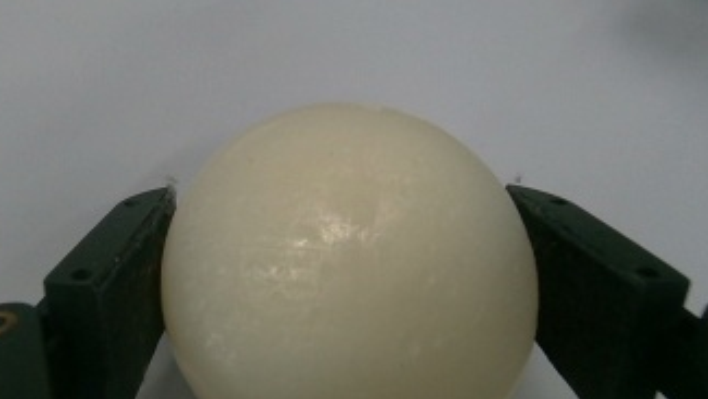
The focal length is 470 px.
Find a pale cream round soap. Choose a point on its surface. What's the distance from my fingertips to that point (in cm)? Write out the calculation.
Where the fingertips would meet: at (330, 221), depth ≈ 11.4 cm
Pale cream round soap: at (349, 271), depth ≈ 6.9 cm
Forward = object depth − fingertip depth = 6.9 − 11.4 = -4.5 cm
Right of the fingertips ≈ -0.1 cm
Down from the fingertips ≈ 0.4 cm
Total distance = √(forward² + right² + down²) = √((-4.5)² + (-0.1)² + 0.4²) = 4.5 cm
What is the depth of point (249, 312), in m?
0.069
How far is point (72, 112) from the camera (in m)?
0.128
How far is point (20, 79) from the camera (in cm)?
13.2
